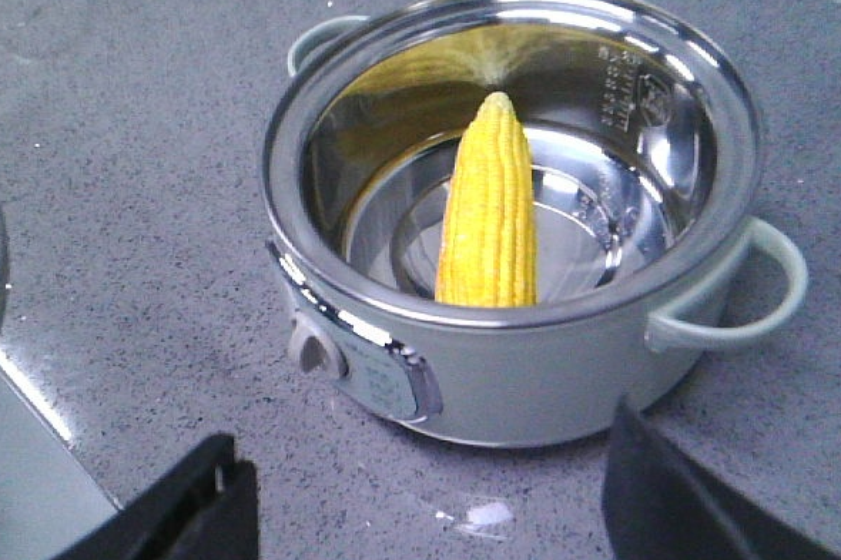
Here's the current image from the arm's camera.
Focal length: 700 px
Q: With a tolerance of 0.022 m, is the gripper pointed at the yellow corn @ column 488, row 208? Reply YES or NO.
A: NO
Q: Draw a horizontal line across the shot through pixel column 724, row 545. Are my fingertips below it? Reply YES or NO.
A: NO
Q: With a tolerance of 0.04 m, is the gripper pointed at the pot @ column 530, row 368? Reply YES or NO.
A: NO
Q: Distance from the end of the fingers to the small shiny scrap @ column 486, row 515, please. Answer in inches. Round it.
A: Approximately 10 in
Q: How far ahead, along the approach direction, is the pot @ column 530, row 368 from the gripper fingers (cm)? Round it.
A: Approximately 17 cm
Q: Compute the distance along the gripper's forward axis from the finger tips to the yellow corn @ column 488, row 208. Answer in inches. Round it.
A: Approximately 10 in
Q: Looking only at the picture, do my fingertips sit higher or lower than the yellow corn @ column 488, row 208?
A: Lower
